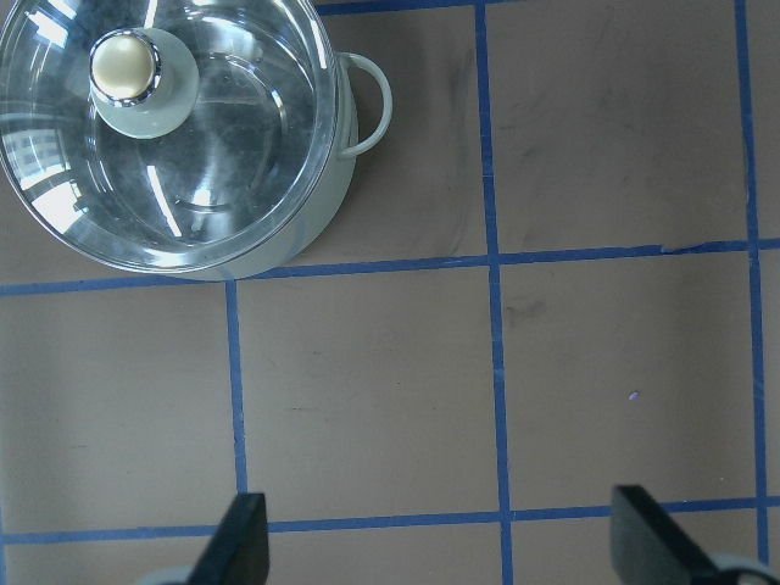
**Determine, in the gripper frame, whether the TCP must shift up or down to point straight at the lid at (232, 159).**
up

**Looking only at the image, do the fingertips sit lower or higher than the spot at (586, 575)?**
higher

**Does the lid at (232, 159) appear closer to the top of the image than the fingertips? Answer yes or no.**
yes

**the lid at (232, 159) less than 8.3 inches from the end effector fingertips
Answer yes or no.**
no

